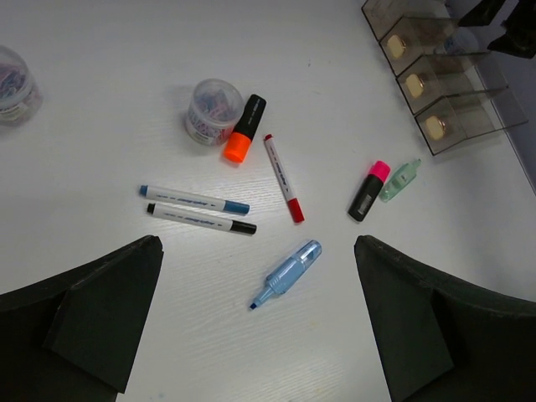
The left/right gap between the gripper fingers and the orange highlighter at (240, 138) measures 29 millimeters left.
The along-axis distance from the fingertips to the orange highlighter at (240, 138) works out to 235 millimeters.
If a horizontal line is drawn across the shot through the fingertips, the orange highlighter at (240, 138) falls above it.
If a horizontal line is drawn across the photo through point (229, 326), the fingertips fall above it.
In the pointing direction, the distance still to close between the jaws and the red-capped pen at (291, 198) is 186 millimeters.
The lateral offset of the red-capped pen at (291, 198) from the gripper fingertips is 33 millimeters right.
